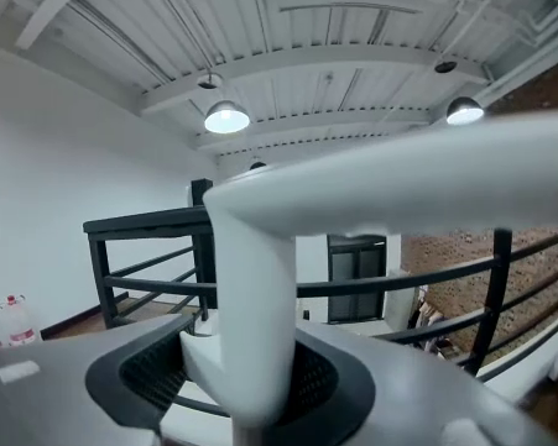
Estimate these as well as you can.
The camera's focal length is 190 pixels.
Can you tell me which is farther away, the spot at <193, 147> or the spot at <124, 106>? -> spot at <193, 147>
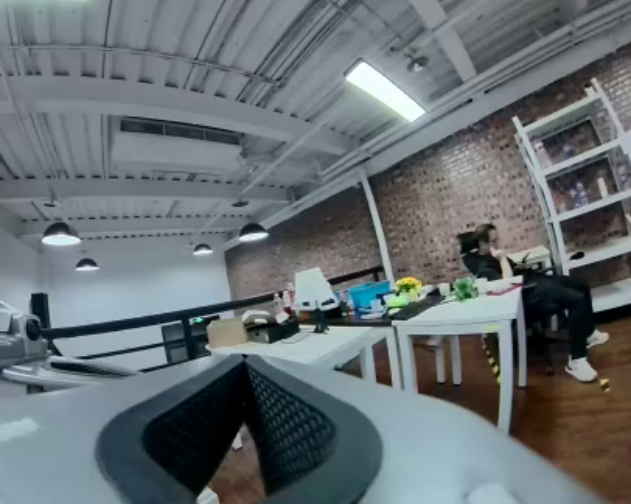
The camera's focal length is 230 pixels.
Can you tell me which is farther away, the spot at <241, 111> or the spot at <342, 193>? -> spot at <342, 193>
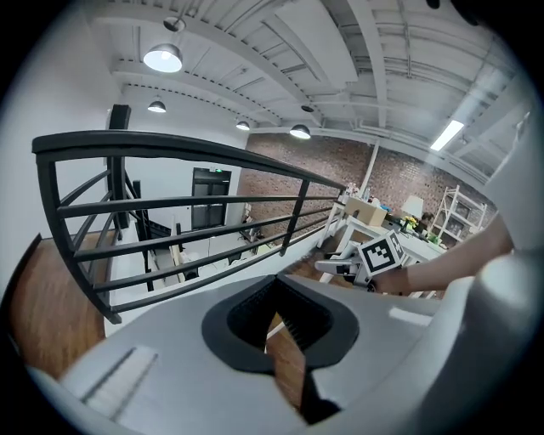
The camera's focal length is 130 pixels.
Can you tell me which is farther away, the spot at <265, 140> or the spot at <247, 246>? -> spot at <265, 140>
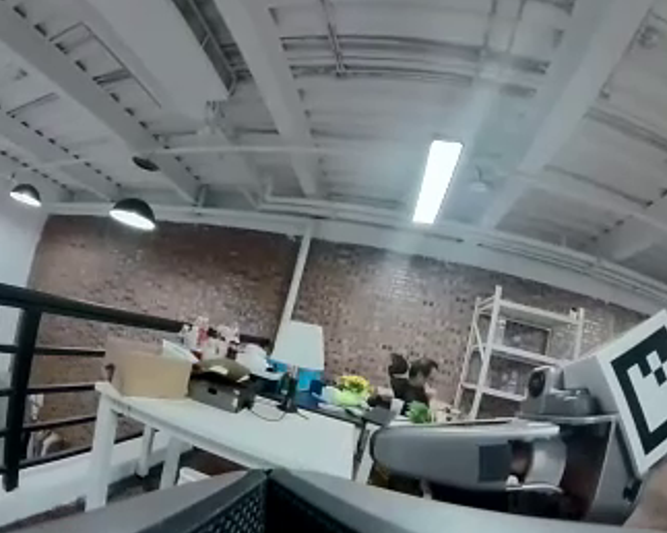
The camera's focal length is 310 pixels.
Can you tell me which is farther away, the spot at <482, 110> or the spot at <286, 215>? -> spot at <286, 215>
